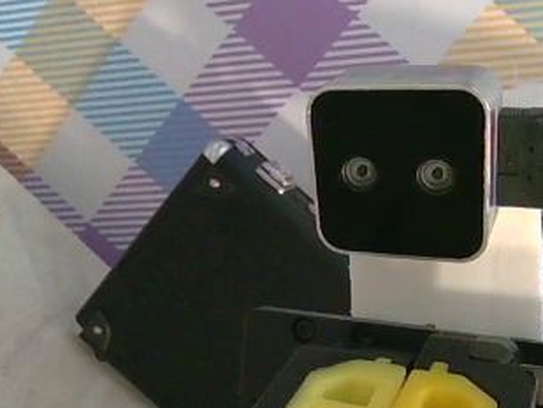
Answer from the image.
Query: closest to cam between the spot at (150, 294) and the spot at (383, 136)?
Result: The spot at (383, 136).
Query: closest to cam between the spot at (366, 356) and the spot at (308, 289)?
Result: The spot at (366, 356).
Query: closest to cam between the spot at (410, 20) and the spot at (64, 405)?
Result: The spot at (64, 405).
